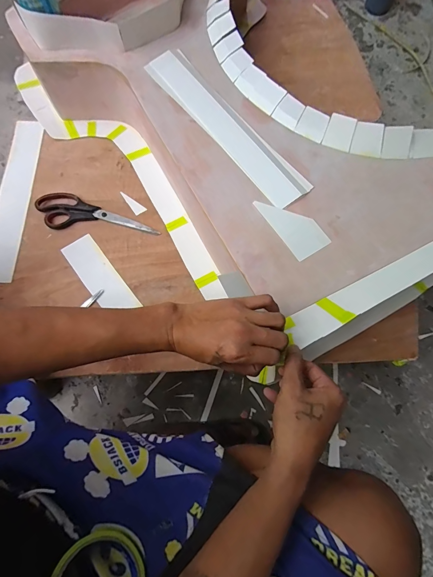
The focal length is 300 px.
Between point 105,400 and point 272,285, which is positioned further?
point 105,400

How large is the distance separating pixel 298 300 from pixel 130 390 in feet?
1.623

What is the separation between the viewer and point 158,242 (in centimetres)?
58.7

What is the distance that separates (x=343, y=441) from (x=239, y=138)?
69.4 cm

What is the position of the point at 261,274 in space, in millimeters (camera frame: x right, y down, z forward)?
(63, -20, 430)

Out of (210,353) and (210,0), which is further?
(210,0)

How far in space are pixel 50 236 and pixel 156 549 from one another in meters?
0.521

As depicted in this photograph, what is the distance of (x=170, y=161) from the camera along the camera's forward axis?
0.486 meters

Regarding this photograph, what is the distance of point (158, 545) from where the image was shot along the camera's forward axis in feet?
1.065

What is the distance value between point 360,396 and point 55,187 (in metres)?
0.831

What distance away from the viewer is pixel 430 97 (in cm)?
106.7

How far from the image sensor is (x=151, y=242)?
0.585m

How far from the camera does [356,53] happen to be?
30.29 inches

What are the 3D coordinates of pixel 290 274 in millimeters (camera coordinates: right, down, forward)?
(104, -20, 431)

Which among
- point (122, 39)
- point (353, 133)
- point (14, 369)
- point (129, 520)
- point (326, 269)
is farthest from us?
point (122, 39)

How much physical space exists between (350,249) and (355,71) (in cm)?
58.2

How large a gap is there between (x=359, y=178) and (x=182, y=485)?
1.637ft

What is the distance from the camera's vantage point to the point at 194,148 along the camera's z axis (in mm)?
483

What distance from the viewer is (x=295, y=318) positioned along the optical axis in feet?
1.329

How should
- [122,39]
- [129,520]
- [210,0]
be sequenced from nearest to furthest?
[129,520] < [122,39] < [210,0]

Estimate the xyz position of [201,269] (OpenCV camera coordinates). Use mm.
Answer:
(-28, -35, 566)

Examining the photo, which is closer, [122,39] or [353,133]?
[353,133]

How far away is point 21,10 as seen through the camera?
0.511m
